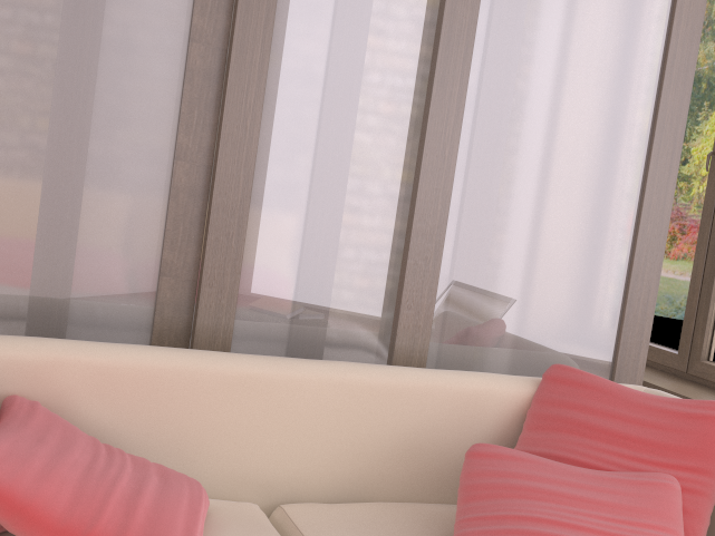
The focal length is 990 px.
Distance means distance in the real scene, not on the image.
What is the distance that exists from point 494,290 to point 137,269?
978 millimetres

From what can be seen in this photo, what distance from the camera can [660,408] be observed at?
94.1 inches

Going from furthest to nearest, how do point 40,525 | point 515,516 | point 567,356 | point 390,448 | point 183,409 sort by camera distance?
1. point 567,356
2. point 390,448
3. point 183,409
4. point 515,516
5. point 40,525

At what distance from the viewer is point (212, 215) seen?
2.50 metres

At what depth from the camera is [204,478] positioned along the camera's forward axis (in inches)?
89.4

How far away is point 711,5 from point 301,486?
3.71 metres

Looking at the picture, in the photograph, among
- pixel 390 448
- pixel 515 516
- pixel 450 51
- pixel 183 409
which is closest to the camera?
pixel 515 516

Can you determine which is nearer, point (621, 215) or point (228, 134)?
point (228, 134)

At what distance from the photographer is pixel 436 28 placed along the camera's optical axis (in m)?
2.63

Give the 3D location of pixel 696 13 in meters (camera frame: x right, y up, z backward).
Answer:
(0.96, 0.72, -2.86)

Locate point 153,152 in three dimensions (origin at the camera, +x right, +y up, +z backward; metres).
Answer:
(-0.52, 0.29, -2.48)

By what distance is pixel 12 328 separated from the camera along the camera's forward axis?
7.92ft

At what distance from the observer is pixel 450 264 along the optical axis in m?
2.71

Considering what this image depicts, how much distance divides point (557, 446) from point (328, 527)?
590 mm

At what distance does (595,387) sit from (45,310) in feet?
4.52

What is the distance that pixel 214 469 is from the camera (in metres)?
2.28

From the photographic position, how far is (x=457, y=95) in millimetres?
2638

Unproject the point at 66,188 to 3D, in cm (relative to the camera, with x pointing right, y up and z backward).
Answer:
(-72, 20, -242)

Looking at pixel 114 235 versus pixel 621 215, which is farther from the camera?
pixel 621 215

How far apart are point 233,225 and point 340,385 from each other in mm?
503

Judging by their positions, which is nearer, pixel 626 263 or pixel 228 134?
pixel 228 134

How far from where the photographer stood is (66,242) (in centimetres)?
243

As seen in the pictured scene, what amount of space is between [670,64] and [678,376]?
245 cm
